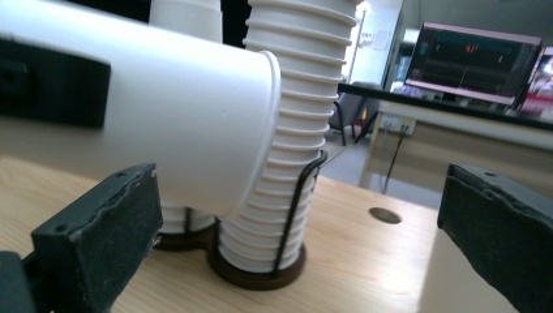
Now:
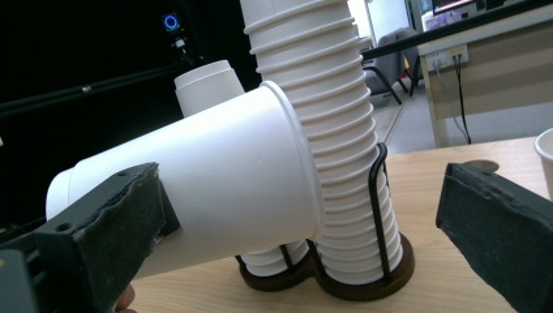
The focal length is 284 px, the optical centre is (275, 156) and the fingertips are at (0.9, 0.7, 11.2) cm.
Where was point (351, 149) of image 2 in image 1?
[297, 138]
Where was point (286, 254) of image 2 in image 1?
[187, 218]
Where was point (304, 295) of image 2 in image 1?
[187, 263]
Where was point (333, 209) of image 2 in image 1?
[259, 189]
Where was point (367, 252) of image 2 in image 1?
[266, 242]
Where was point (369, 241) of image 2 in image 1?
[273, 234]
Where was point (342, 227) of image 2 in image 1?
[256, 209]
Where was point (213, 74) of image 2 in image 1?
[200, 5]
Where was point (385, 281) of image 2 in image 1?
[270, 276]
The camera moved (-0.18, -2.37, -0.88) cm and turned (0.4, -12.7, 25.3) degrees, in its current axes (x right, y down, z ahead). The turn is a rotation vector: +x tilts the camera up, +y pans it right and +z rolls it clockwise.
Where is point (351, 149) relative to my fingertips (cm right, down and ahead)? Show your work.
In image 1: (297, 138)
Lens distortion: small
With the camera's turn undone = (297, 138) rotated by (-0.4, 12.7, -25.3) degrees = (350, 117)
Parallax in y = 117 − 149 = -32 px
Pixels from centre = 117 − 156 = -39 px
Depth = (focal length × move down − pixels from centre × move ahead) ÷ parallax = (284 × (-2.37) − (-39) × (-0.88)) ÷ (-32) = (-673.08 − 34.32) ÷ (-32) = -707.4 ÷ (-32) = 22.1 cm
Right of the camera = (x − centre x) × depth ÷ focal length = (351 − 275) × 22.1 ÷ 284 = 5.9 cm
Down from the camera = (y − centre y) × depth ÷ focal length = (149 − 156) × 22.1 ÷ 284 = -0.5 cm
Offset = (right, down, depth) − fingertips = (5.9, -0.5, 22.1) − (0.9, 0.7, 11.2) = (5.0, -1.2, 10.9) cm
Between the fingers? no
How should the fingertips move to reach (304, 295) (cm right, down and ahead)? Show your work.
In image 1: (187, 263)
Lens distortion: small
With the camera's turn undone = (187, 263) rotated by (-0.4, 12.7, -25.3) degrees = (303, 276)
Parallax in y = 276 − 295 = -19 px
Pixels from centre = 276 − 156 = 120 px
Depth = (focal length × move down − pixels from centre × move ahead) ÷ parallax = (284 × (-2.37) − 120 × (-0.88)) ÷ (-19) = (-673.08 − (-105.6)) ÷ (-19) = -567.48 ÷ (-19) = 29.9 cm
Right of the camera = (x − centre x) × depth ÷ focal length = (304 − 275) × 29.9 ÷ 284 = 3.1 cm
Down from the camera = (y − centre y) × depth ÷ focal length = (295 − 156) × 29.9 ÷ 284 = 14.6 cm
Offset = (right, down, depth) − fingertips = (3.1, 14.6, 29.9) − (0.9, 0.7, 11.2) = (2.2, 13.9, 18.7) cm
Between the fingers? no
